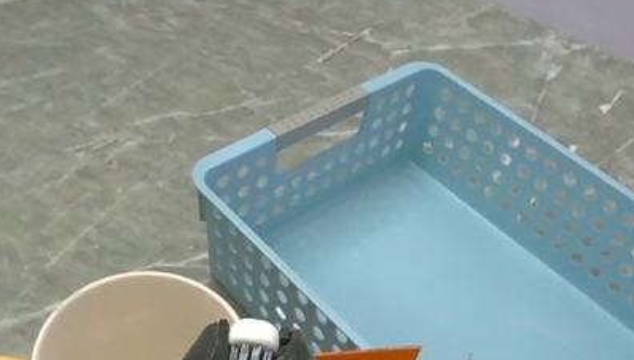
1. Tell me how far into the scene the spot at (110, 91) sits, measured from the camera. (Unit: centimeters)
57.0 centimeters
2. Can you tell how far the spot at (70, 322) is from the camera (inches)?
10.3 inches
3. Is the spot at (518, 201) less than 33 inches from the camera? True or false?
true
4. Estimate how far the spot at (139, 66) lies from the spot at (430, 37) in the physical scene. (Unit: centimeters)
27.9 centimeters
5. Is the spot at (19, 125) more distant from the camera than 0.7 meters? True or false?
false
